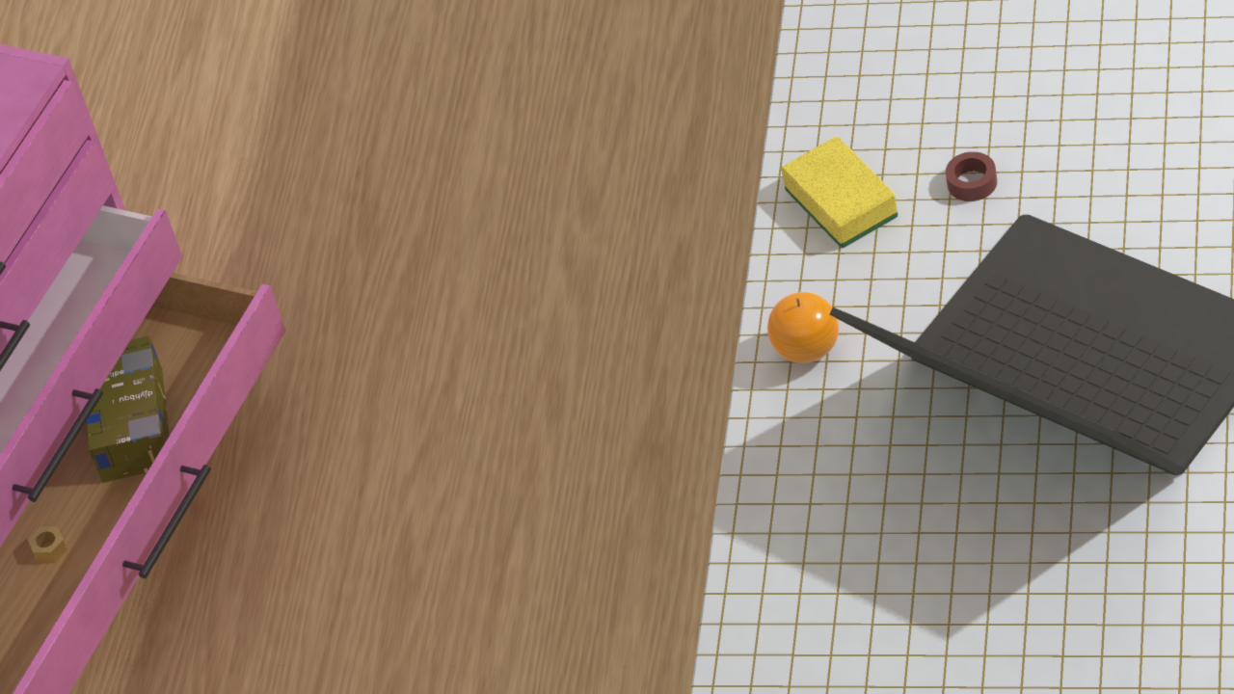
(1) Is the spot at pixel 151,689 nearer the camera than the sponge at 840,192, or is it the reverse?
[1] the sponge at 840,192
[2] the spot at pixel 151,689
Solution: 1
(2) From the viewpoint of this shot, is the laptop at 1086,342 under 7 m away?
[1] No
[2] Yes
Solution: 2
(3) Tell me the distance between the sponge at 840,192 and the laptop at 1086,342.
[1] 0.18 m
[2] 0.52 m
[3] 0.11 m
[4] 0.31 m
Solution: 4
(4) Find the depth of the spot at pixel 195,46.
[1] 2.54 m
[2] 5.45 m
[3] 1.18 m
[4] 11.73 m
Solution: 2
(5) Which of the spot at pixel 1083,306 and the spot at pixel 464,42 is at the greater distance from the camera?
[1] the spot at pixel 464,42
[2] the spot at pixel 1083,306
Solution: 1
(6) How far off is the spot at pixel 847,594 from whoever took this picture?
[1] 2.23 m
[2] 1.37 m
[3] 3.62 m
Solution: 3
